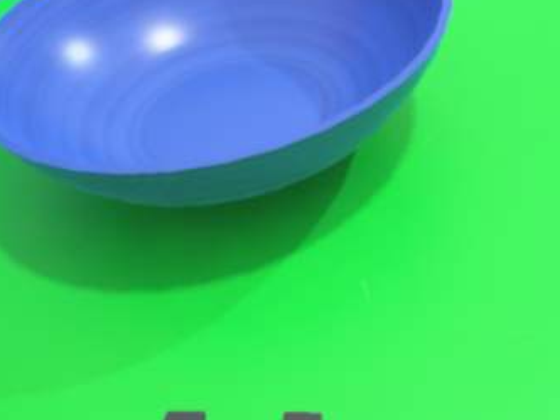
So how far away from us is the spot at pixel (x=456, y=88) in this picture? About 26.9 cm.
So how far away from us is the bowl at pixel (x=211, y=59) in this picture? About 30.4 cm.
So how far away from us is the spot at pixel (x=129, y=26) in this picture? About 30.2 cm.
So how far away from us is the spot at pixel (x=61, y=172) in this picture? About 20.2 cm.
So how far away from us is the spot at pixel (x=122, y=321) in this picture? About 21.4 cm.
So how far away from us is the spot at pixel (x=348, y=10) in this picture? About 28.7 cm.
